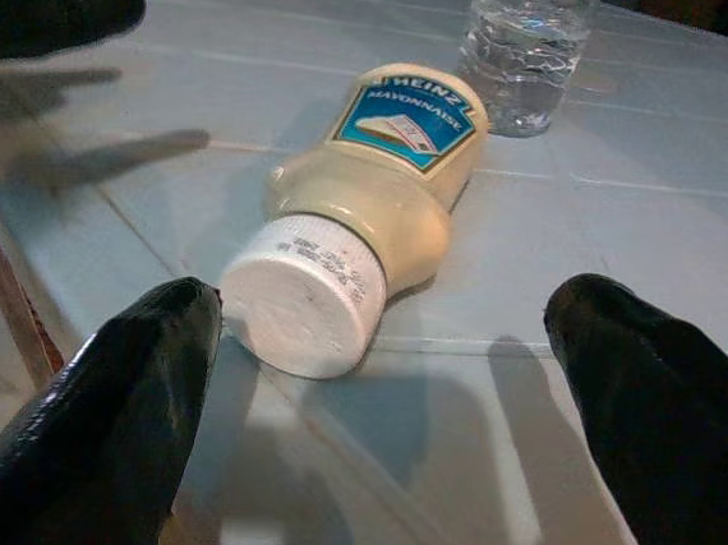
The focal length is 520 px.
proximity winner the point at <719, 91> vs the point at <351, 229>	The point at <351, 229>.
the point at <372, 223> depth (from camera)	5.1 inches.
depth at the point at <136, 61>	11.7 inches.
distance camera to the point at <485, 532>	4.6 inches.
which nearer the point at <482, 503> vs the point at <83, 273>	The point at <482, 503>.
the point at <482, 503> distance from the point at <351, 229>	2.8 inches.
distance from the point at <372, 223> to the point at <83, 273>	3.9 inches.
